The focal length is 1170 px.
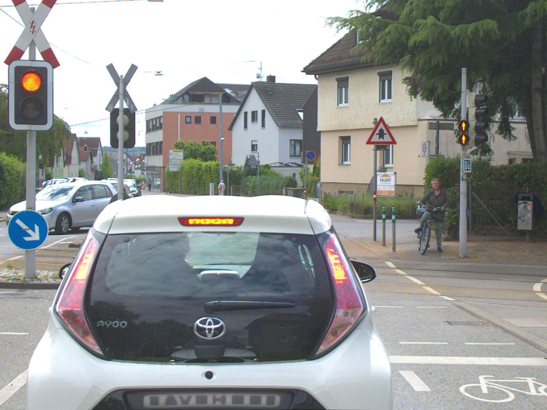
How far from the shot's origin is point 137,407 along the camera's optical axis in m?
4.92

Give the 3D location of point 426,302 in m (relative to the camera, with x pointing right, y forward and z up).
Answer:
(2.19, 16.78, -1.38)

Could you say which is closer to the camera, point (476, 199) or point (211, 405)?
point (211, 405)

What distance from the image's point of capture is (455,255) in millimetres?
25859

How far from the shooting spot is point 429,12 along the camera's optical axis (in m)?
26.2

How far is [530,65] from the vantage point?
28.8 metres

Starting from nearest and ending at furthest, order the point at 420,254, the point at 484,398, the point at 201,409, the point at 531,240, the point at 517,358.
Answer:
the point at 201,409
the point at 484,398
the point at 517,358
the point at 420,254
the point at 531,240

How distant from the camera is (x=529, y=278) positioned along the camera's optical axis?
21867 mm

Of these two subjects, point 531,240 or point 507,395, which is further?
point 531,240

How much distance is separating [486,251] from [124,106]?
388 inches

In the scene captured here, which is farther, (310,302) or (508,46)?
(508,46)

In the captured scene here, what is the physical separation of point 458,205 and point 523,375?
53.8ft

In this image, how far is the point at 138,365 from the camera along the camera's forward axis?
4.93m

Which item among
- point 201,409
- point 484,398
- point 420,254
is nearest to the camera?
point 201,409

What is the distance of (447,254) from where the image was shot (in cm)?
2585

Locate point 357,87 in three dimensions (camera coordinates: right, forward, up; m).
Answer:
(4.01, 56.13, 5.57)

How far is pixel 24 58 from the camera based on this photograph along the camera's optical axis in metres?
17.1

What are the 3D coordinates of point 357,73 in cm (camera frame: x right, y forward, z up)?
(398, 5578, 623)

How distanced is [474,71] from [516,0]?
10.2 ft

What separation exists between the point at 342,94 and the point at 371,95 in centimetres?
281

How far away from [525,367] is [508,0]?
17.5 m

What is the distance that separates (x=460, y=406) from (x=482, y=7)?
60.2ft

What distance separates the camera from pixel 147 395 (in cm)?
491
